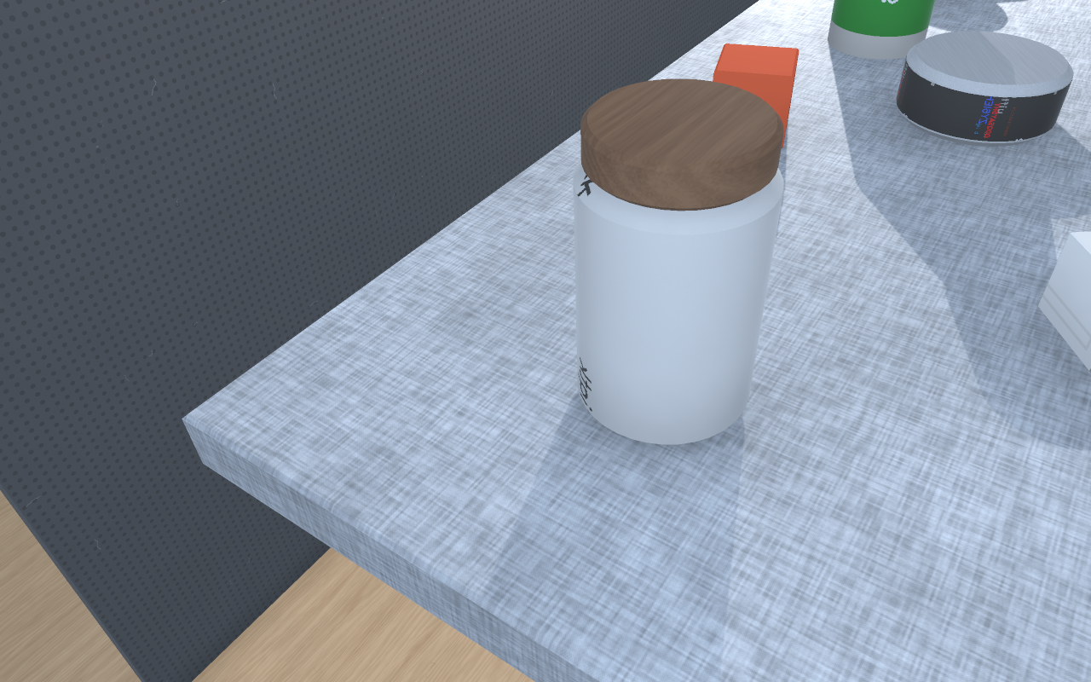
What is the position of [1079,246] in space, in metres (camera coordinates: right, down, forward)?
(0.204, -0.036, 0.314)

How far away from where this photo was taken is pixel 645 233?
23.2cm

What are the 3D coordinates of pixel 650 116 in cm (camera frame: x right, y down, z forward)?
(3.1, -6.6, 24.2)

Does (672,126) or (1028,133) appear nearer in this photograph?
(672,126)

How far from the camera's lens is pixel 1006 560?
25.2cm

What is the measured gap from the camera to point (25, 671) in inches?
36.54

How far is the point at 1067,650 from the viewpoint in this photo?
22.9cm

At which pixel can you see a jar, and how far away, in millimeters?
(673, 254), 234 millimeters

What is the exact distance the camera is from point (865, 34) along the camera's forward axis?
0.54 meters

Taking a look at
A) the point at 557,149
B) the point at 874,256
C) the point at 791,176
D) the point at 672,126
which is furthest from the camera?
the point at 557,149

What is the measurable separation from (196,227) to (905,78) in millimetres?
566

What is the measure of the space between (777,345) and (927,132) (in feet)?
0.70

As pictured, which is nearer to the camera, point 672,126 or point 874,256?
point 672,126

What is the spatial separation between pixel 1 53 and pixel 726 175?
538 mm

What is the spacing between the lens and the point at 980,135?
442 millimetres

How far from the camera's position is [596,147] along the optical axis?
23.2cm

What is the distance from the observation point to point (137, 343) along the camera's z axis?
70.3 cm

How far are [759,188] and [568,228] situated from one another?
18.0 centimetres
